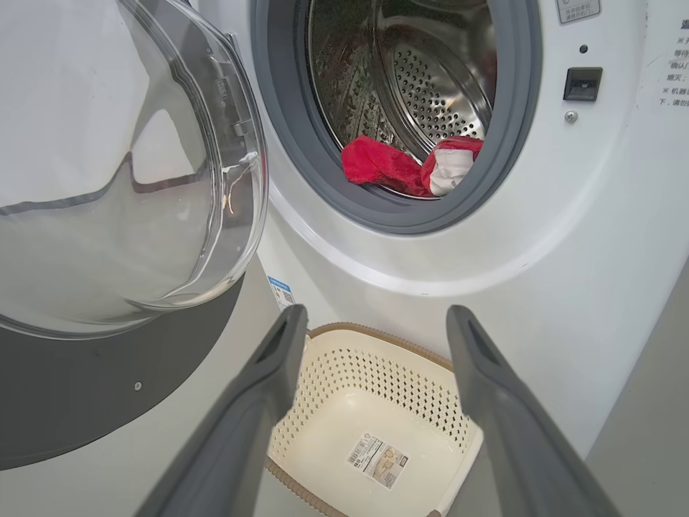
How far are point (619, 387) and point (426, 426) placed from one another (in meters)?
0.284

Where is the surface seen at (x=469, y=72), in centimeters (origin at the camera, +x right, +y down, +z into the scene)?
(22.3, -32.9, 60.2)

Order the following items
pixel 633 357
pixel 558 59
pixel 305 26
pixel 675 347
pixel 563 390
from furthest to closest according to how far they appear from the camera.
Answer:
pixel 675 347
pixel 305 26
pixel 563 390
pixel 633 357
pixel 558 59

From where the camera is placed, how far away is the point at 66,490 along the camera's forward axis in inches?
22.07

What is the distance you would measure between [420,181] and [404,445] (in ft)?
1.284

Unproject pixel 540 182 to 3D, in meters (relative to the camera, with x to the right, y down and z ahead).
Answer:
(0.171, -0.065, 0.292)

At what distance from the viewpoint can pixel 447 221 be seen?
37.8 cm

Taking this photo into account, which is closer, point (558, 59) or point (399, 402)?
point (558, 59)

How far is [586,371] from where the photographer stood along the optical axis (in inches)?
13.44

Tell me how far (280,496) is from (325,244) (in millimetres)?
371

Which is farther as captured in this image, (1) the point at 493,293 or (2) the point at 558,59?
(1) the point at 493,293

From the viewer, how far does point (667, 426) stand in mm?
458

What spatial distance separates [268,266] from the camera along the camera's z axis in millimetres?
697

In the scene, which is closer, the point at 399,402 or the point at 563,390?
the point at 563,390

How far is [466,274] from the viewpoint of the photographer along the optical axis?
39.4 centimetres

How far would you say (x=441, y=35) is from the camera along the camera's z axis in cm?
58.9

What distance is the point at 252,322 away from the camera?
2.699 ft

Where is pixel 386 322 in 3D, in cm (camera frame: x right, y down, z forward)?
(6.6, 9.9, 53.5)

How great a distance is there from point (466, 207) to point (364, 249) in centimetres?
18.1

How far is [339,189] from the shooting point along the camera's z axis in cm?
48.2

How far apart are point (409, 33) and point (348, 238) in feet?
1.306

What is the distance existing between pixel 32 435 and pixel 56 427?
0.015m

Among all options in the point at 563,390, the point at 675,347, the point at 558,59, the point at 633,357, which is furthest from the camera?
the point at 675,347
